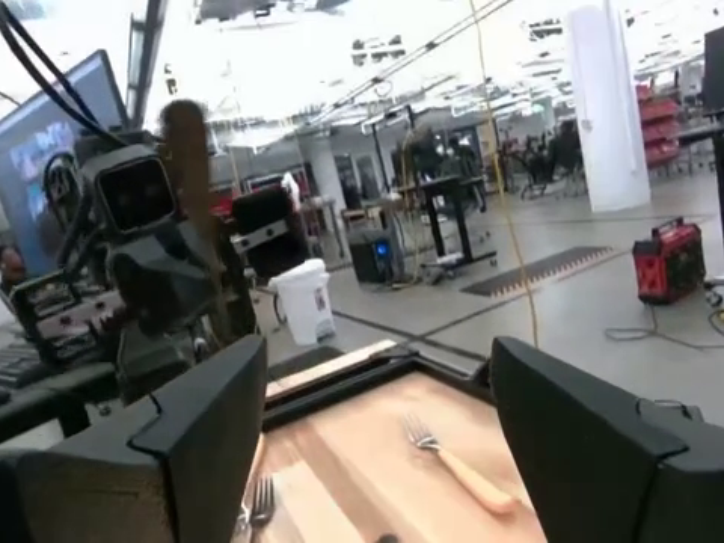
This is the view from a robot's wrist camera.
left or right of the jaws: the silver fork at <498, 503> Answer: right
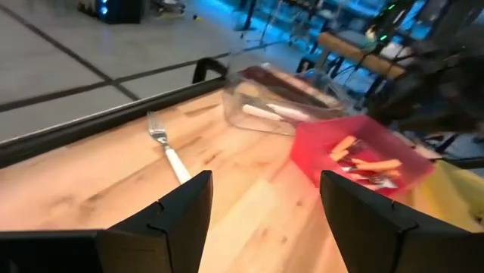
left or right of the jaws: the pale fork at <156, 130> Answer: left
